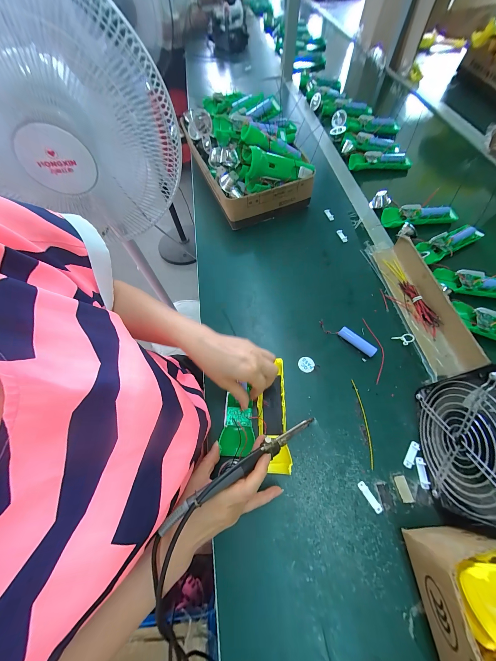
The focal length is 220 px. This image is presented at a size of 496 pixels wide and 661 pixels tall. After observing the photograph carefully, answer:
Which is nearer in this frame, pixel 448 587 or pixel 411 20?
pixel 448 587

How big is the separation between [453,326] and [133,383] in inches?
19.32

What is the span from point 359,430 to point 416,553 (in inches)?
5.26

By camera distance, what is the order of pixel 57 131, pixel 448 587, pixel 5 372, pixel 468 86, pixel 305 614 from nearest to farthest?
pixel 5 372, pixel 448 587, pixel 305 614, pixel 57 131, pixel 468 86

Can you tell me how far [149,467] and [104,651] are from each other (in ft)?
0.660

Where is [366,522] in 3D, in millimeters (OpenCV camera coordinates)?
(154, 250, 290)

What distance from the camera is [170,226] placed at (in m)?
1.469

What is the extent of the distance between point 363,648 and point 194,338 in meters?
0.394

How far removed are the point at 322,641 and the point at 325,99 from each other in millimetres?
1387

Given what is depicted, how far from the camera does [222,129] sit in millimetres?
516

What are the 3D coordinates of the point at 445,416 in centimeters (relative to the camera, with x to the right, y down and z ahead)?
(25.2, 11.0, 28.4)

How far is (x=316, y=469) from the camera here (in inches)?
12.56

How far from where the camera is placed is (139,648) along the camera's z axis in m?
0.371

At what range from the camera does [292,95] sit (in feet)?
3.084

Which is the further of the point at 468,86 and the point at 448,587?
the point at 468,86

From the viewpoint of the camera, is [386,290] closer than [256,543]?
No

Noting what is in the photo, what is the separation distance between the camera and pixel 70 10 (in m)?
0.316

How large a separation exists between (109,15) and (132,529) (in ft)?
2.004

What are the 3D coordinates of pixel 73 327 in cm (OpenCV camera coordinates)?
(-14.7, -0.3, 18.7)

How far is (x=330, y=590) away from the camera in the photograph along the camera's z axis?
0.263 m

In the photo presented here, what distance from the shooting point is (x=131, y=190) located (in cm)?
54.3

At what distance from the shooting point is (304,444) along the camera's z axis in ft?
1.093

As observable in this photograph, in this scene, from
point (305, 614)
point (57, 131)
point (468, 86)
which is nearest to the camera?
point (305, 614)
